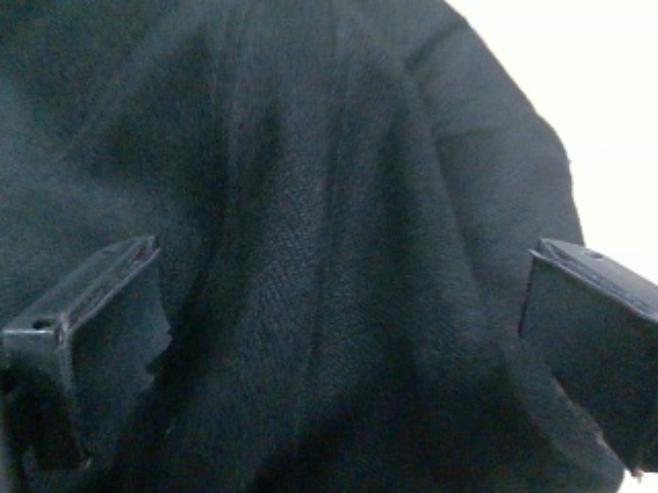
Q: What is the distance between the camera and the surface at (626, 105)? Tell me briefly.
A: The surface at (626, 105) sits 225 mm from the camera.
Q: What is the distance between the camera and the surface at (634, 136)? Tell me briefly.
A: The surface at (634, 136) sits 219 mm from the camera.
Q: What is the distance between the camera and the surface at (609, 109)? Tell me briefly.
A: The surface at (609, 109) sits 224 mm from the camera.
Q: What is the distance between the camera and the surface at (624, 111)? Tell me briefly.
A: The surface at (624, 111) sits 223 mm from the camera.
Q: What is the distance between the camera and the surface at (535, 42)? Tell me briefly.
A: The surface at (535, 42) sits 234 mm from the camera.
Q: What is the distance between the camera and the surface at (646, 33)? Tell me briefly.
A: The surface at (646, 33) sits 240 mm from the camera.
